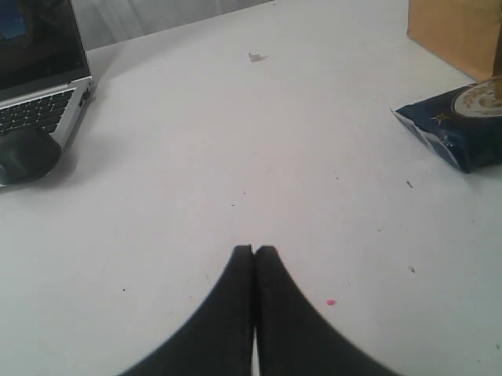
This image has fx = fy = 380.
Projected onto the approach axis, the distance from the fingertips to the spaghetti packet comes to 18.9 cm.
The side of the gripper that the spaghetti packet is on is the right.
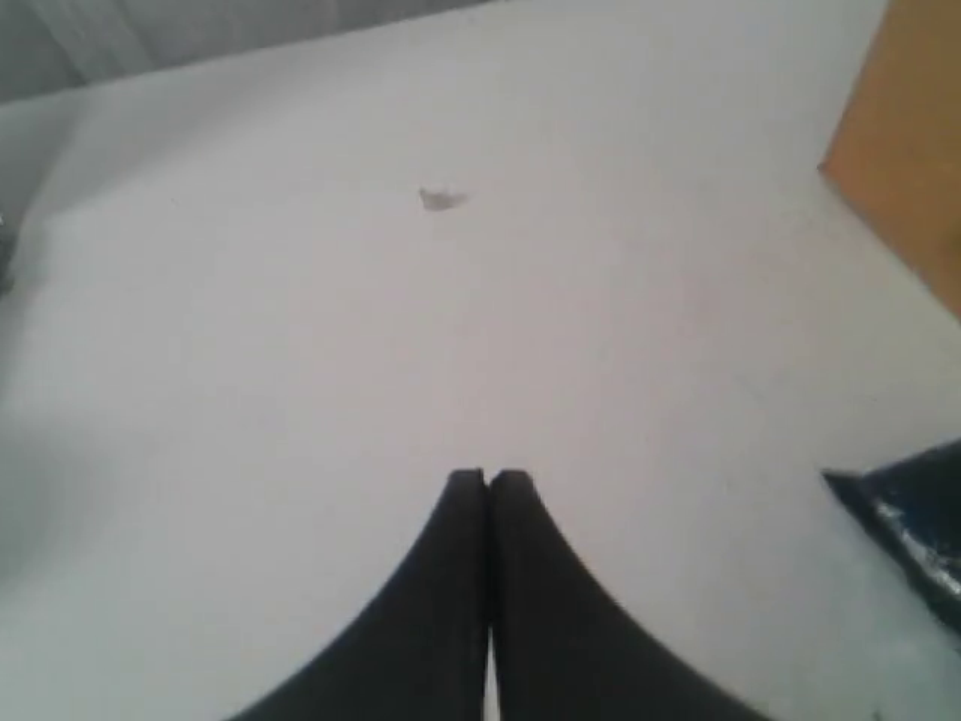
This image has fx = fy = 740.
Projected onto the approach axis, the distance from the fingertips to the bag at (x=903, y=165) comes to 21.6 cm.
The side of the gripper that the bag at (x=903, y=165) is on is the right.
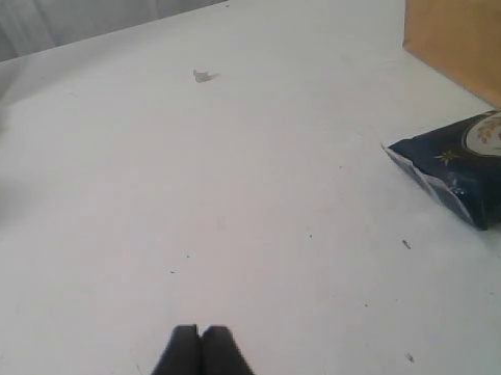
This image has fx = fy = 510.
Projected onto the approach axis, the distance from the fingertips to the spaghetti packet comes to 18.6 cm.
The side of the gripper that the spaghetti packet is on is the right.
